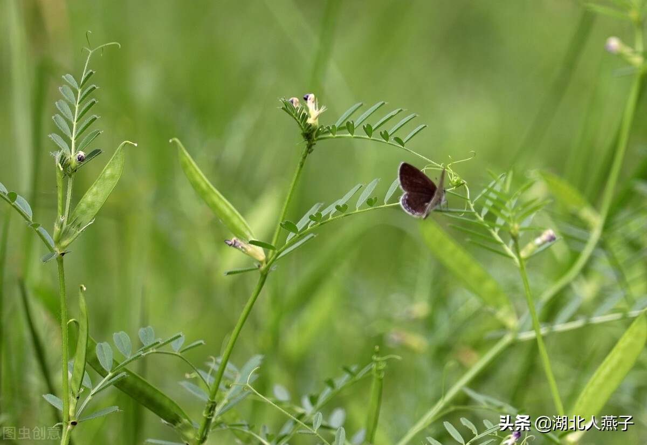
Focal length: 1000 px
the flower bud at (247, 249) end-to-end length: 0.5 inches.
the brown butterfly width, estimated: 0.6 inches.
